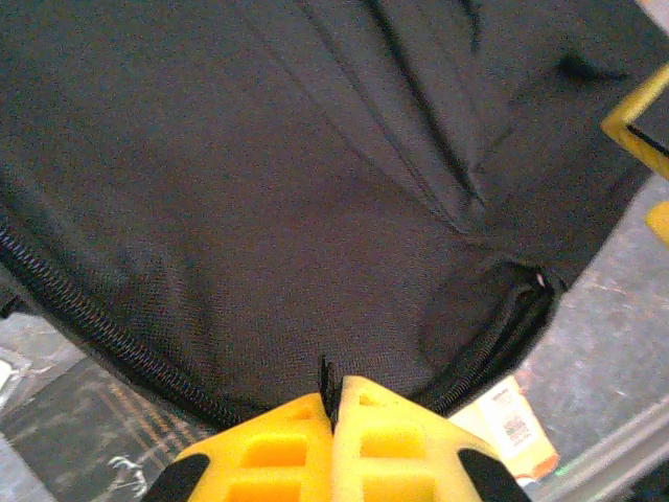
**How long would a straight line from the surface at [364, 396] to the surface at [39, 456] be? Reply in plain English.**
Looks like 24.4 cm.

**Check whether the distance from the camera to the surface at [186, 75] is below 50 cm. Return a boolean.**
True

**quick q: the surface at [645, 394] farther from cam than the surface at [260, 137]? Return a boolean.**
True

